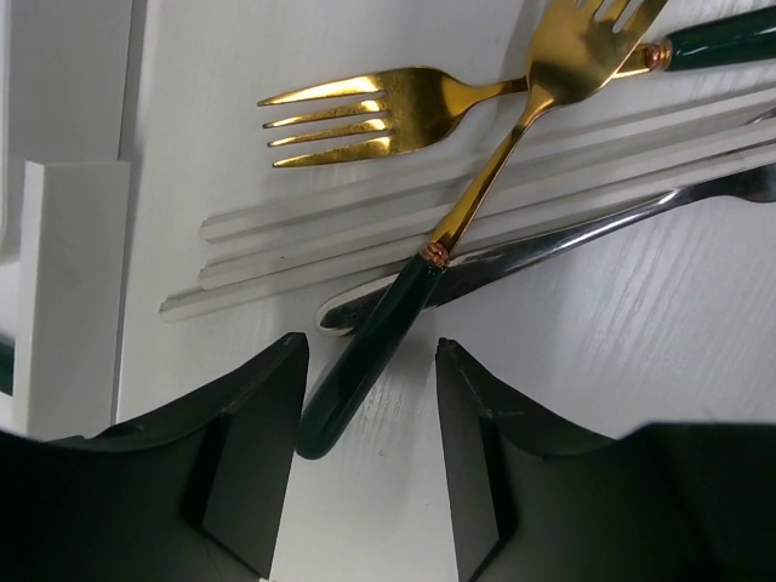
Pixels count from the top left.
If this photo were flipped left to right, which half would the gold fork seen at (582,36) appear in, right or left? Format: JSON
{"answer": "left"}
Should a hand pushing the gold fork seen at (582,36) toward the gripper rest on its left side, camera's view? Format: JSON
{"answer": "no"}
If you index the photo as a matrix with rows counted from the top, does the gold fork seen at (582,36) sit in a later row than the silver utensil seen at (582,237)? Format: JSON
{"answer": "no"}
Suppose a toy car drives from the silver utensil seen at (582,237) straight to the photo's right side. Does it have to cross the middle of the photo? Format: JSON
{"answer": "no"}
